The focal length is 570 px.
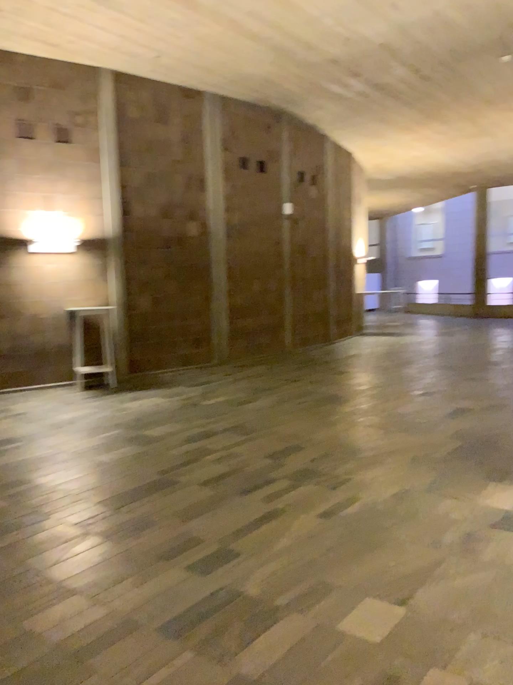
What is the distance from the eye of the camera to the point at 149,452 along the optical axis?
4.79 metres

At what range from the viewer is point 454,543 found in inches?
120

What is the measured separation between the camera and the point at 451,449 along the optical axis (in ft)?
15.1

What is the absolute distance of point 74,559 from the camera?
117 inches

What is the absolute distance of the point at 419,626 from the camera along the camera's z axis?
2.34 metres

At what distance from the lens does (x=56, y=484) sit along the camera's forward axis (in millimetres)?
4090

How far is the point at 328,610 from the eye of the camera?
2465 mm

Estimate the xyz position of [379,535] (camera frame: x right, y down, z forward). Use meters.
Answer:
(0.69, 1.12, 3.18)

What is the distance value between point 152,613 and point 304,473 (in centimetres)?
190

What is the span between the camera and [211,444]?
4973 millimetres

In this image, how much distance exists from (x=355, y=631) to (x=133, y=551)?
50.9 inches

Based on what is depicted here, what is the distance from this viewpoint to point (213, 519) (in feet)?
11.3

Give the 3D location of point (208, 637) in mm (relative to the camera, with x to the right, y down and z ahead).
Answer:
(-190, 1217, 2297)

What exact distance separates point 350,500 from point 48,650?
203 cm

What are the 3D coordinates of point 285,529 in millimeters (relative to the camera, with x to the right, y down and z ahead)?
(176, 1120, 3277)
